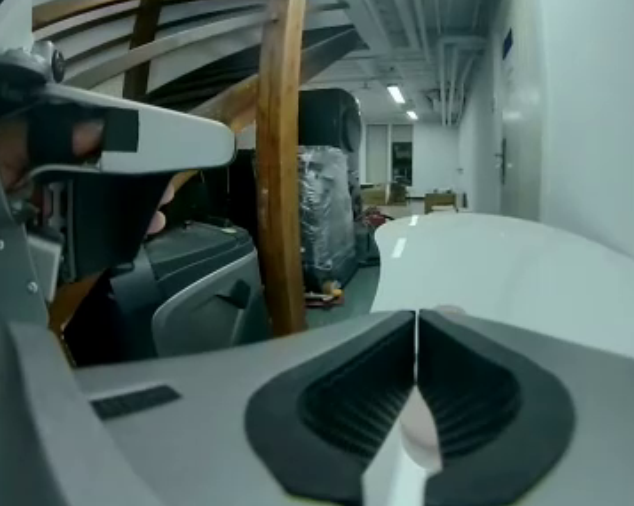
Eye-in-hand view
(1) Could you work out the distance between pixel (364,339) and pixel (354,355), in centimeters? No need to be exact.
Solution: 1 centimeter.
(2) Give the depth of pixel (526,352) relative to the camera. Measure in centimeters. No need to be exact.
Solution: 6 centimeters.
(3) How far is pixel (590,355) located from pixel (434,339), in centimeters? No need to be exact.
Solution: 5 centimeters.
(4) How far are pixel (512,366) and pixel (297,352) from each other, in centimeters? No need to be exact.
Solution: 6 centimeters.
